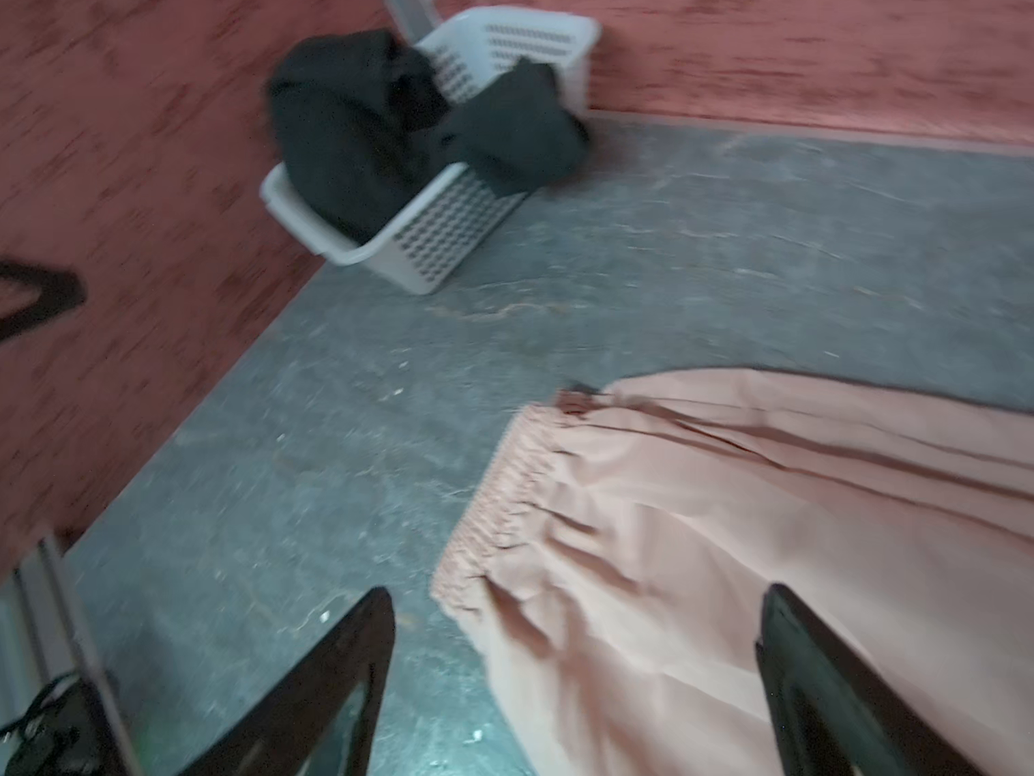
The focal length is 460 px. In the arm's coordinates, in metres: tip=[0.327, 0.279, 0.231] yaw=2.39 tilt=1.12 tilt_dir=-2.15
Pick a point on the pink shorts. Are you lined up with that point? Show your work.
Pink shorts: at (879, 559)
Going straight down, the gripper lands at: (684, 668)
Gap right in the picture ~ 0.103 m
Gap up in the picture ~ 0.039 m
Picture right, in the arm's axes = (cos(yaw), sin(yaw)) = (cos(2.39), sin(2.39)) = (-0.731, 0.683)
Picture up, in the arm's axes = (-sin(yaw), cos(yaw)) = (-0.683, -0.731)
Move = gap right * picture right + gap up * picture up = 0.103 * (-0.731, 0.683) + 0.039 * (-0.683, -0.731) = (-0.102, 0.042) m
New position = tip + move = (0.327, 0.279) + (-0.102, 0.042) = (0.225, 0.321) m
Distance to move = sqrt((-0.102)**2 + 0.042**2) = 0.110 m
Lined up (within 0.02 m)? 0.110 >= 0.02, so no
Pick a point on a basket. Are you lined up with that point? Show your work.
Basket: at (433, 241)
Going straight down, the gripper lands at: (684, 668)
Gap right in the picture ~ -0.187 m
Gap up in the picture ~ 0.335 m
Picture right, in the arm's axes = (cos(yaw), sin(yaw)) = (cos(2.39), sin(2.39)) = (-0.731, 0.683)
Picture up, in the arm's axes = (-sin(yaw), cos(yaw)) = (-0.683, -0.731)
Move = gap right * picture right + gap up * picture up = -0.187 * (-0.731, 0.683) + 0.335 * (-0.683, -0.731) = (-0.092, -0.373) m
New position = tip + move = (0.327, 0.279) + (-0.092, -0.373) = (0.235, -0.094) m
Distance to move = sqrt((-0.092)**2 + (-0.373)**2) = 0.384 m
Lined up (within 0.02 m)? 0.384 >= 0.02, so no
